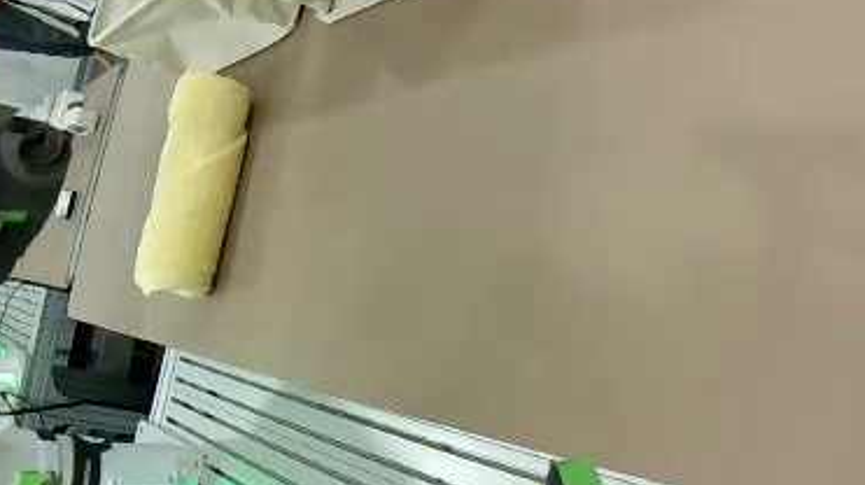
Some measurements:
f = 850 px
<question>The yellow towel: how wide? Give it in centimetres. Return JSON.</question>
<answer>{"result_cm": 7.6}</answer>
<question>What is the real-world size of the yellow towel at its longest? Give it in centimetres. Return JSON.</question>
<answer>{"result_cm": 21.5}</answer>
<question>Could you estimate how far the yellow towel is from the camera? Give it in centimetres. Return JSON.</question>
<answer>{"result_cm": 77.8}</answer>
